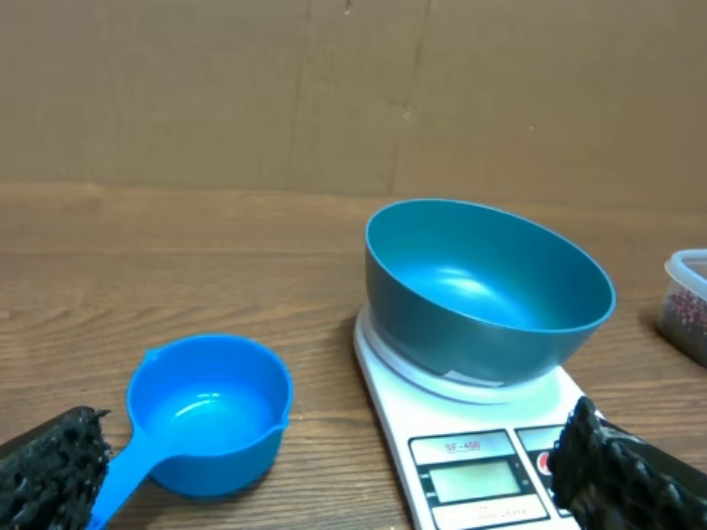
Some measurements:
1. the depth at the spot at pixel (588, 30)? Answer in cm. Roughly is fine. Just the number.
64
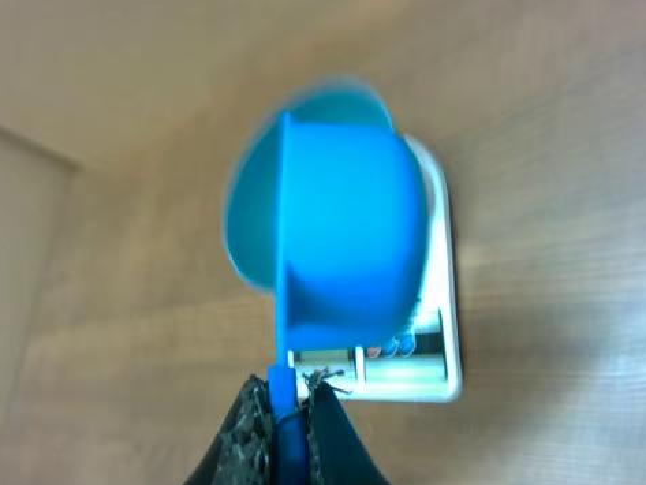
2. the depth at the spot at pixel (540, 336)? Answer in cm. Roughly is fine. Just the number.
30
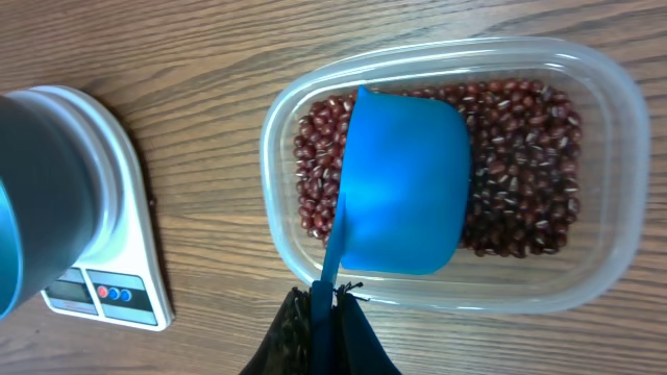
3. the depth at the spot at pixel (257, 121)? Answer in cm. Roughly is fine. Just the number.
25
